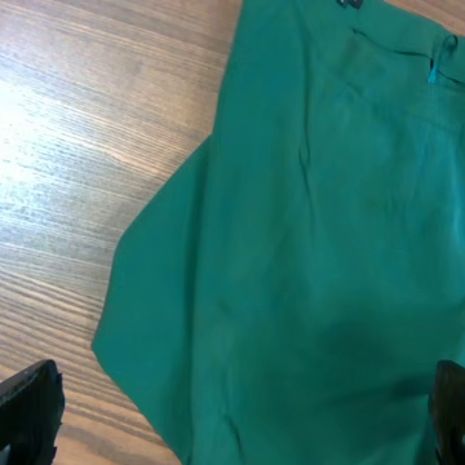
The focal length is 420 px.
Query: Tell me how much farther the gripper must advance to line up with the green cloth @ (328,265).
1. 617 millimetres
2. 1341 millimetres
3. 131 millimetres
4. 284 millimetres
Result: 4.
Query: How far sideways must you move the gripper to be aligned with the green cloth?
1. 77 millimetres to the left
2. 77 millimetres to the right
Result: 2.
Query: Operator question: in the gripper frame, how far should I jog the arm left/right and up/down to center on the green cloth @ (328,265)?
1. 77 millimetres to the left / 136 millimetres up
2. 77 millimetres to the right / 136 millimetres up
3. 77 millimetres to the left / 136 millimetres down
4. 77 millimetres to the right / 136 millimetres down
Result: 4.
